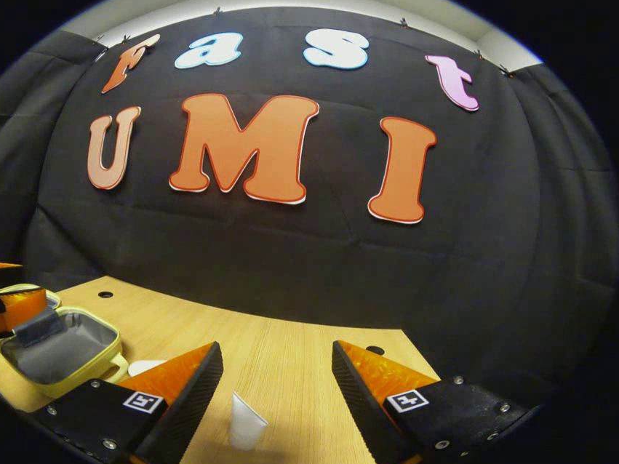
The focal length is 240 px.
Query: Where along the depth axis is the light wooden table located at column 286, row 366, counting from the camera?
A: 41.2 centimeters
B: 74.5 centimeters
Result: A
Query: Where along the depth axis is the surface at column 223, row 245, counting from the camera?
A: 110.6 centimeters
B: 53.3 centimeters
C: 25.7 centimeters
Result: B
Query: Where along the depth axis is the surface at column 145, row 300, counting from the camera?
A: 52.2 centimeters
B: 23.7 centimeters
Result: A
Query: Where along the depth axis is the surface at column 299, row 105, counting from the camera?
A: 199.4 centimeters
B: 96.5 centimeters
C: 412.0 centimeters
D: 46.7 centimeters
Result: D
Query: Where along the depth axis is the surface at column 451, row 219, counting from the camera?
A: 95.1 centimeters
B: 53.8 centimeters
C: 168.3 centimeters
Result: B
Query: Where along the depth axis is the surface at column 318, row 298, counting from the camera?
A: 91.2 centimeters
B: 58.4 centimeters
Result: B
